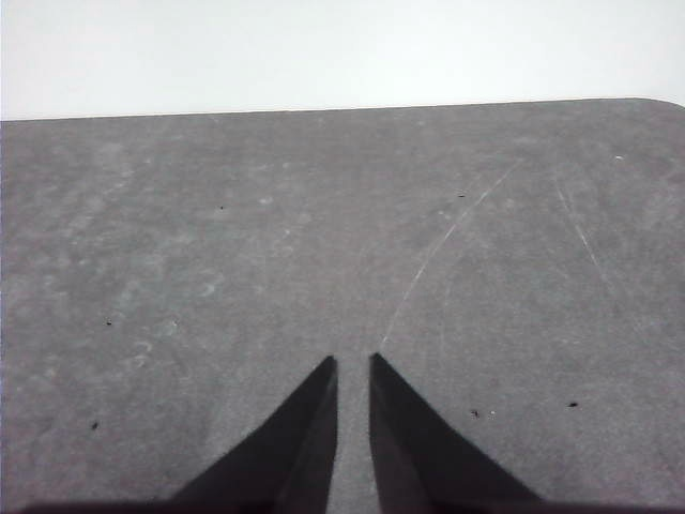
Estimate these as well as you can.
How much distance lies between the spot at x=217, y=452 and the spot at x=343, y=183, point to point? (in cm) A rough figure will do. 32
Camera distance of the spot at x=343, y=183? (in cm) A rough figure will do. 50
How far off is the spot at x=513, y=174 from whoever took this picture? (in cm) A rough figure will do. 51
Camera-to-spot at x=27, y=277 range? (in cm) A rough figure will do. 36
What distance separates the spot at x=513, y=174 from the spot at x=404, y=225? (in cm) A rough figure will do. 16
